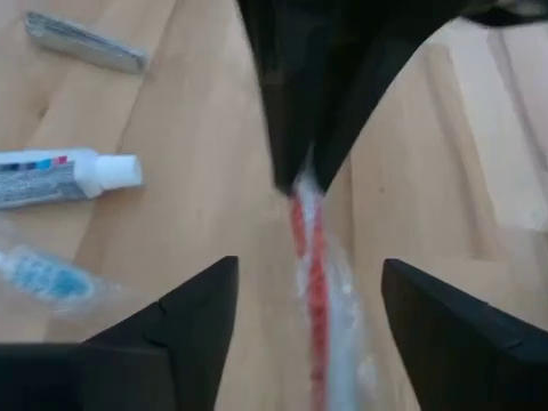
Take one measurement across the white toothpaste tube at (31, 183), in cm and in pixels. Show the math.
Physical size ≈ 2.7 cm
Edges: (30, 149), (32, 203)
Apparent size = √((32 − 30)² + (203 − 149)²) = 54 px
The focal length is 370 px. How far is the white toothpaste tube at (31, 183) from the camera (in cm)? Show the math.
Depth = focal length × physical size ÷ apparent size = 370 × 2.7 ÷ 54 = 18.5 cm
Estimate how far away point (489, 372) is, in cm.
6.0
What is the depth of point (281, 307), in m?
0.179
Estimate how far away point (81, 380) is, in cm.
3.7
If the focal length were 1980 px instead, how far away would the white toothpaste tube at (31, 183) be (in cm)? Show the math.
Depth = focal length × physical size ÷ apparent size = 1980 × 2.7 ÷ 54 = 99.0 cm
